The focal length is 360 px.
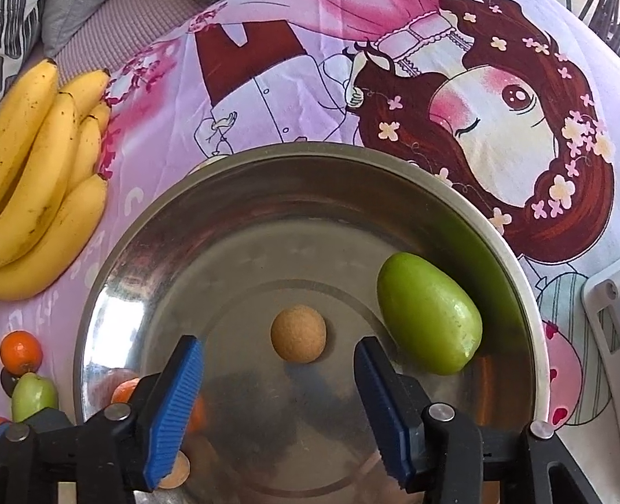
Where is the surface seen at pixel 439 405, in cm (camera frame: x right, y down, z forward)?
(3.3, 3.8, 7.9)

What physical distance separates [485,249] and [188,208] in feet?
0.49

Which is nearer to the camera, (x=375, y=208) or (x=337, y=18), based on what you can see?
(x=375, y=208)

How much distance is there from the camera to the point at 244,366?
177mm

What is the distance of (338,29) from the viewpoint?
0.23 metres

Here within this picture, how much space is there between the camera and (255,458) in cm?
16.0

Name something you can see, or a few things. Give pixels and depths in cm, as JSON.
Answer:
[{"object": "green fruit", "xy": [428, 314], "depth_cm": 13.2}]

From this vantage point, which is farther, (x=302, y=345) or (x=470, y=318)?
(x=302, y=345)

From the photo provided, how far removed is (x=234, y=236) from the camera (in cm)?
19.7

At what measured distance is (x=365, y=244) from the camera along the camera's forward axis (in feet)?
0.58

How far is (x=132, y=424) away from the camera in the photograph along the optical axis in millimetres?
70

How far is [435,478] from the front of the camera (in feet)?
0.19

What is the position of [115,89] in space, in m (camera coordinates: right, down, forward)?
(-0.192, -0.165, 0.292)

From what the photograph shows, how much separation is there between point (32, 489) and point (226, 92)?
0.26 metres

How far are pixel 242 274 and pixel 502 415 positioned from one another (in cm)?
14.9

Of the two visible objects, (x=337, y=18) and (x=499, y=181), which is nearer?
(x=499, y=181)

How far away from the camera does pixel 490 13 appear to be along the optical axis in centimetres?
19.4

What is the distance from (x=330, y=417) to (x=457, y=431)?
100 millimetres
